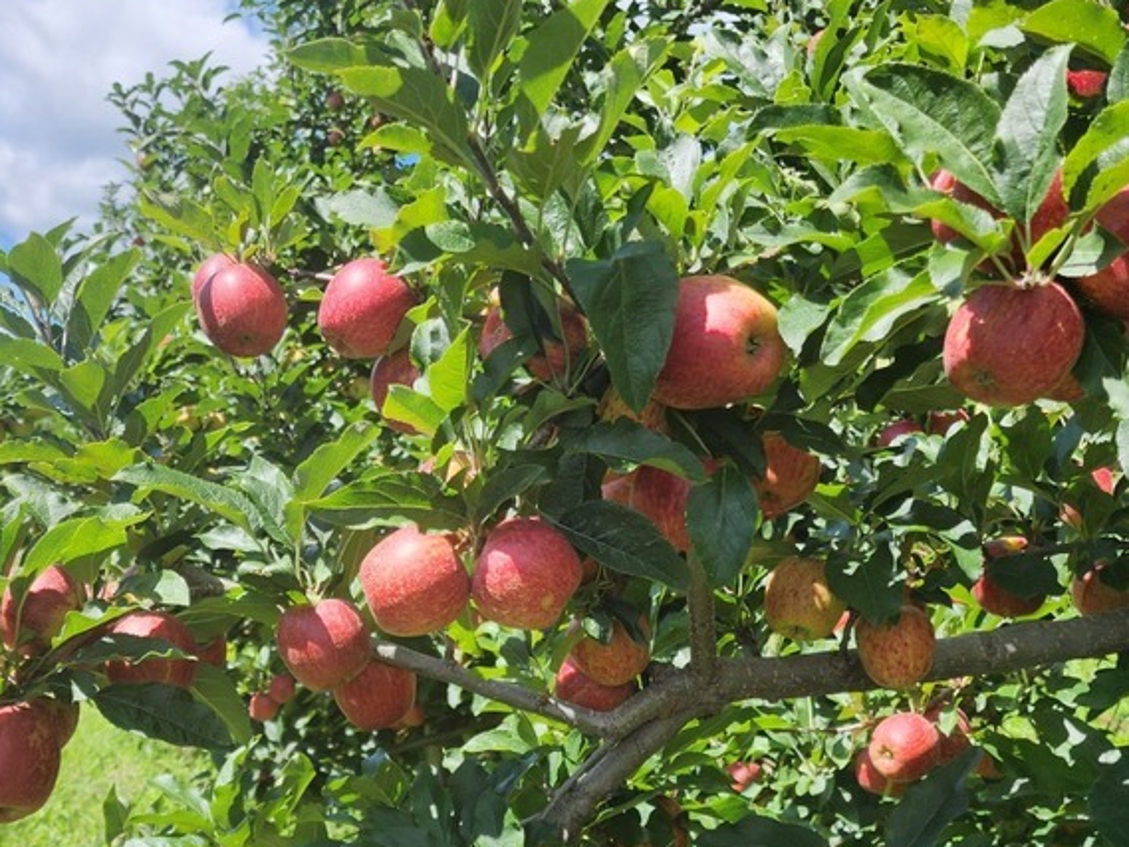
### I need the width of the green leaf at (x=631, y=312). No need to be exact.
About 4 cm.

### Need depth of the green leaf at (x=631, y=312) from the camera. No need to be exact.
About 68 cm.

### how long the green leaf at (x=631, y=312) is? No need to be exact.
About 8 cm.

